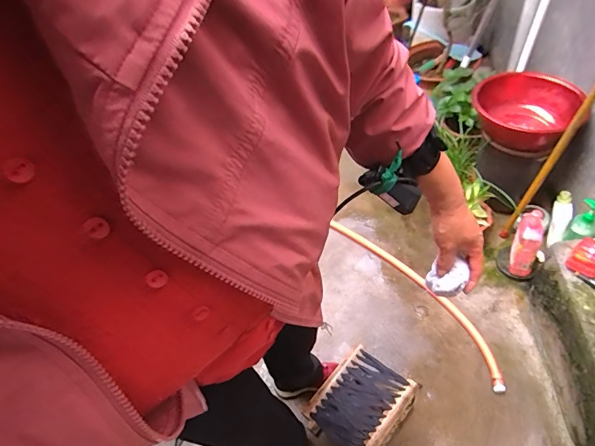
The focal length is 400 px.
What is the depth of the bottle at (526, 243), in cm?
151.6
